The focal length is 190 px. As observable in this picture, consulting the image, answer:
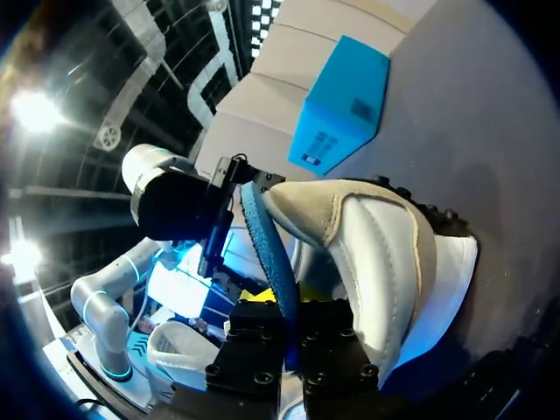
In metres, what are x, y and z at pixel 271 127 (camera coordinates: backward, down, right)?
(-1.674, -0.872, -0.207)

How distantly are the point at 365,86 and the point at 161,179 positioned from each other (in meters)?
0.382

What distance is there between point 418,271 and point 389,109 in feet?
1.003

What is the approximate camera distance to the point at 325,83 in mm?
273

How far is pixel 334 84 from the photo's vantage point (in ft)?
0.904

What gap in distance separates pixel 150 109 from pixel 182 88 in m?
1.040

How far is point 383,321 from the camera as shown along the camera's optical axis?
0.202 ft

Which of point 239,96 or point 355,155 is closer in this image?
point 355,155

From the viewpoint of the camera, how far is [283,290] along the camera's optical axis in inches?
3.00

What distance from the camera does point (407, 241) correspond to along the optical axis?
7.1 centimetres

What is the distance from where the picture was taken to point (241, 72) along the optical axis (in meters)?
4.414

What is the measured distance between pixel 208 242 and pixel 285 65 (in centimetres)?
240.7

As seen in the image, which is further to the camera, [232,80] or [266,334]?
[232,80]

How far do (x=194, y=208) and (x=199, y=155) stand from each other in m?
1.938

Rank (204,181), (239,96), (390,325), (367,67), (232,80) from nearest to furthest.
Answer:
(390,325), (204,181), (367,67), (239,96), (232,80)

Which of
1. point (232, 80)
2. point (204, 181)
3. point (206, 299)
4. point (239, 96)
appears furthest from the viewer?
point (232, 80)

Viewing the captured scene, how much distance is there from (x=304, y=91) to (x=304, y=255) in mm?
2325

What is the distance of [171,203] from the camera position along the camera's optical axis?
140 mm

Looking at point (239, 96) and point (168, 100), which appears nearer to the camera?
point (239, 96)

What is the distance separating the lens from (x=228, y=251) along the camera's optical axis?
1894 mm

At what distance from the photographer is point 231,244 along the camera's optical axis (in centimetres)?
189.9

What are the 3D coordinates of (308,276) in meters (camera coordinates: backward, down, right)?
(-0.117, 0.041, 0.011)

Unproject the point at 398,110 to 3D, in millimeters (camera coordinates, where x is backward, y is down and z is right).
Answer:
(-223, -166, 169)
